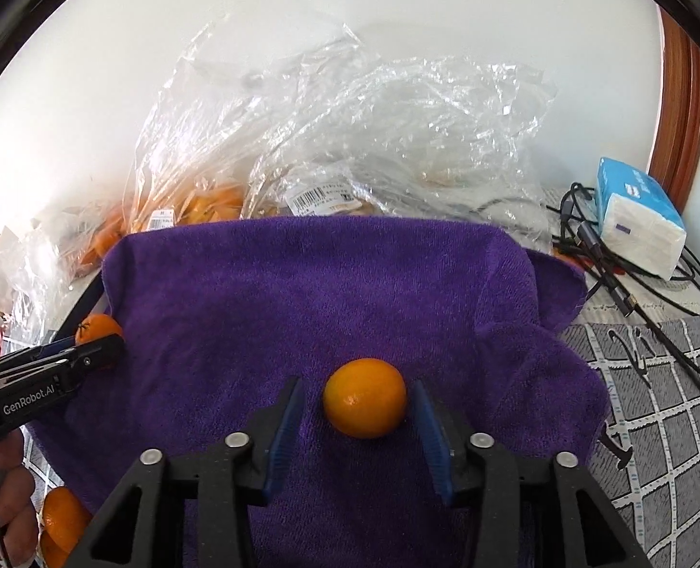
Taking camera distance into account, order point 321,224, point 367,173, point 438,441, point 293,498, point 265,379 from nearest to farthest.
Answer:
point 438,441, point 293,498, point 265,379, point 321,224, point 367,173

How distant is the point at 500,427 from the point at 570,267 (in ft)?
0.372

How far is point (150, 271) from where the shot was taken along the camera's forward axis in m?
0.223

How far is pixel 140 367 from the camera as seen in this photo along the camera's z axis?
0.159 metres

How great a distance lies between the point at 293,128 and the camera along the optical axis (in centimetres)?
24.8

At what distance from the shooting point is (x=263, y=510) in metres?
0.096

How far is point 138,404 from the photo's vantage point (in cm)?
13.9

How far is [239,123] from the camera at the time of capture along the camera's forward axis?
25.3 cm

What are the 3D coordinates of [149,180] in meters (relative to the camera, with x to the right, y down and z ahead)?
(-0.232, -0.126, 0.273)

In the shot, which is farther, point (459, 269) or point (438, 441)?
point (459, 269)

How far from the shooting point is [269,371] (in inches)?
5.81

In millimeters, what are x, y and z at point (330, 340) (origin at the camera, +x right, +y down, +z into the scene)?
(-11, 30, 157)

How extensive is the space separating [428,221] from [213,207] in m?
0.198

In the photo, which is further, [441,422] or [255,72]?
[255,72]

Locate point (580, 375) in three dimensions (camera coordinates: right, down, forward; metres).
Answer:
(0.092, 0.035, 0.088)

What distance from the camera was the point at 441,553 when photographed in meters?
0.073

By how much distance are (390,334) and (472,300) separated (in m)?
0.051

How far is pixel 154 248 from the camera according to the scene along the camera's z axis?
0.723ft

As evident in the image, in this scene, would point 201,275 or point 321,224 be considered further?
point 201,275

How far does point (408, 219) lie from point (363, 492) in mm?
148

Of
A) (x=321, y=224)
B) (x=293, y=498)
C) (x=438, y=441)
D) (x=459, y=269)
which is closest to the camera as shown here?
(x=438, y=441)

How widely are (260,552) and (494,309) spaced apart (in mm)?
157

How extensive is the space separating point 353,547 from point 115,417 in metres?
0.163
